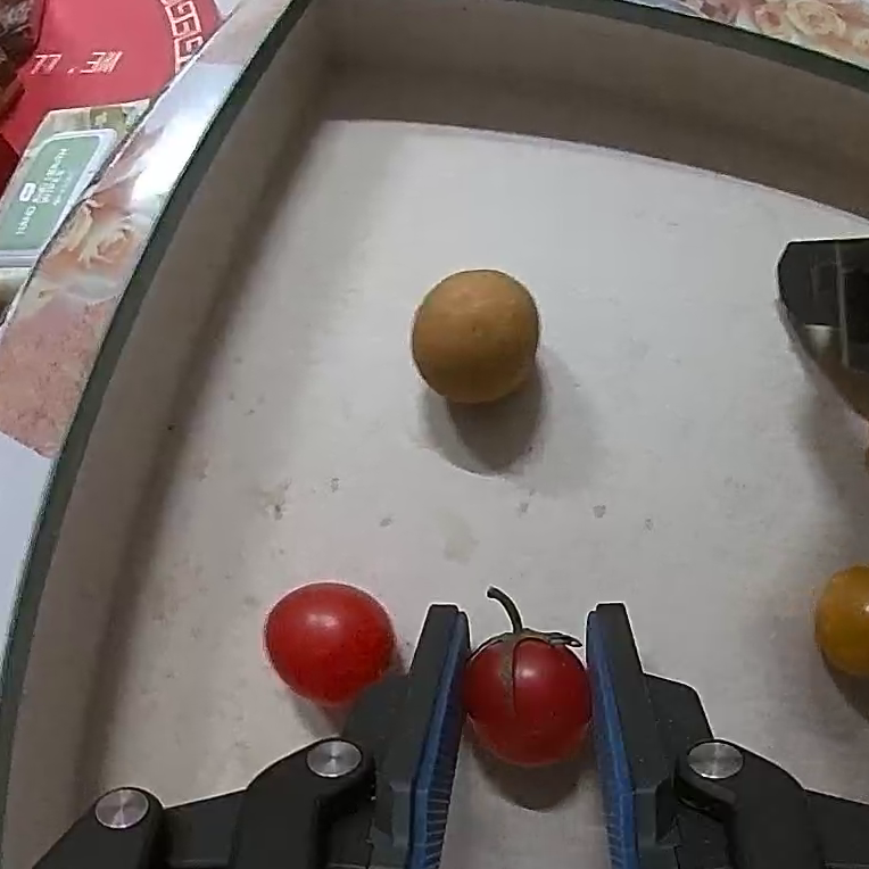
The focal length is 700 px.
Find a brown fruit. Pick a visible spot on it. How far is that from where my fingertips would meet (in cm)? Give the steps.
Where the fingertips would meet: pixel (528, 627), depth ≈ 13.1 cm
Brown fruit: pixel (476, 332), depth ≈ 12.9 cm
Ahead = object depth - fingertip depth = 12.9 - 13.1 = -0.2 cm
Right of the fingertips ≈ -1.0 cm
Down from the fingertips ≈ -5.6 cm
Straight-line distance = sqrt(ahead^2 + right^2 + down^2) = sqrt((-0.2)^2 + (-1.0)^2 + (-5.6)^2) = 5.7 cm
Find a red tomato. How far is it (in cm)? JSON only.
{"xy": [330, 640], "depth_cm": 11.2}
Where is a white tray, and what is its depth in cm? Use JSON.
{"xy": [419, 126], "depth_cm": 17.2}
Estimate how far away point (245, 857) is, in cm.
6.2
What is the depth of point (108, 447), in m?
0.120
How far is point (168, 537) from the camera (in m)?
0.136
